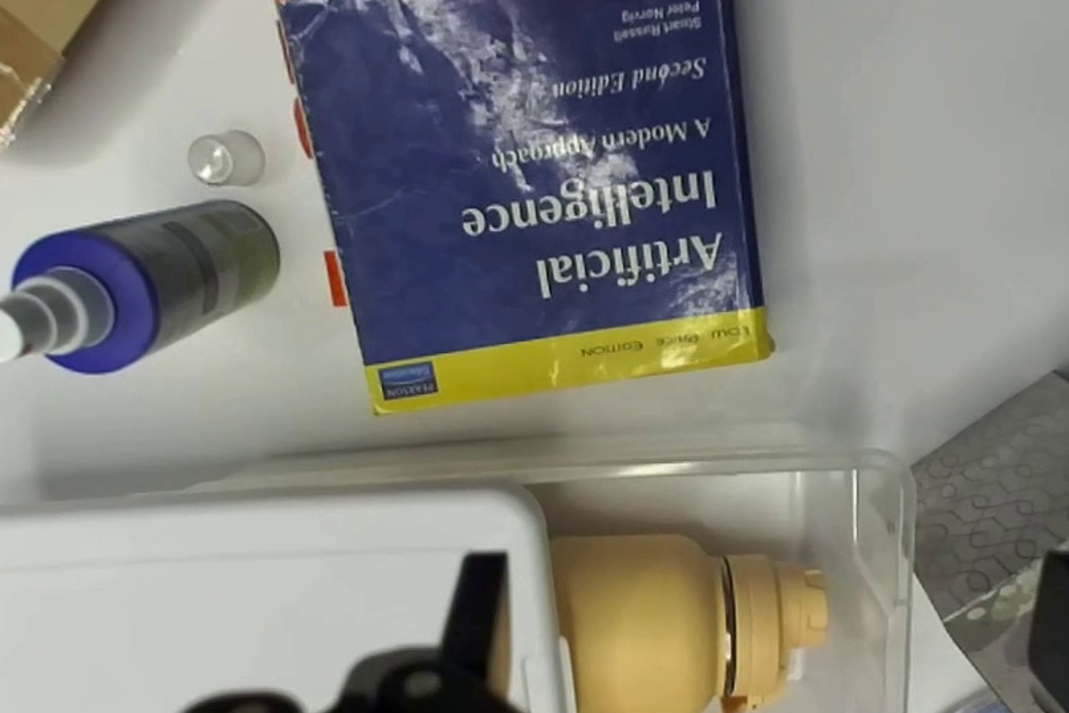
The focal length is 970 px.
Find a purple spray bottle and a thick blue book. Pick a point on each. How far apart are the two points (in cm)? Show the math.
Purple spray bottle: pixel (153, 282), depth ≈ 33.7 cm
Thick blue book: pixel (537, 197), depth ≈ 40.9 cm
Offset across the image ≈ 13.9 cm
Depth offset = 40.9 - 33.7 = 7.2 cm
Distance = √(offset across the image² + depth offset²) = √(13.9² + 7.2²) = 15.7 cm
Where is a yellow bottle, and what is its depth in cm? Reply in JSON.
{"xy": [643, 627], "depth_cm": 45.6}
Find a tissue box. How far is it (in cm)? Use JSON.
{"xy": [1041, 481], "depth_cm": 43.0}
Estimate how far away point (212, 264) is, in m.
0.39
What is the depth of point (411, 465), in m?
0.48
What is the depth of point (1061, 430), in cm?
44.9
